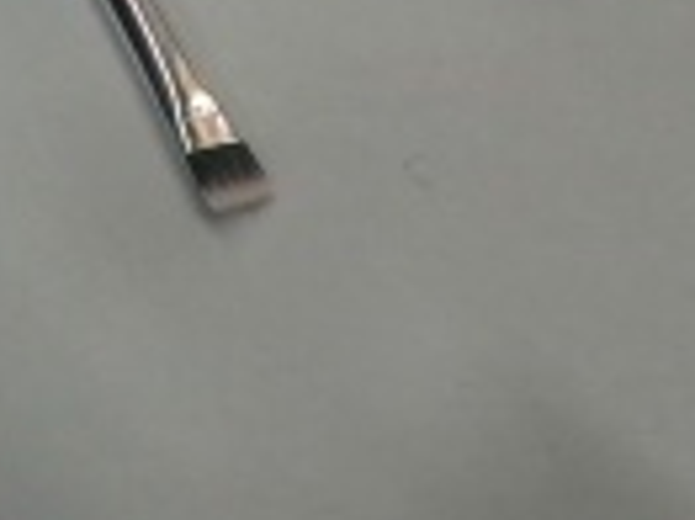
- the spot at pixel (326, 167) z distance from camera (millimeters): 167
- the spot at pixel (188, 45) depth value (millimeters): 174
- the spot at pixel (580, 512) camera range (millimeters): 150
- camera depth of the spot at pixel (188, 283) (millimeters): 163
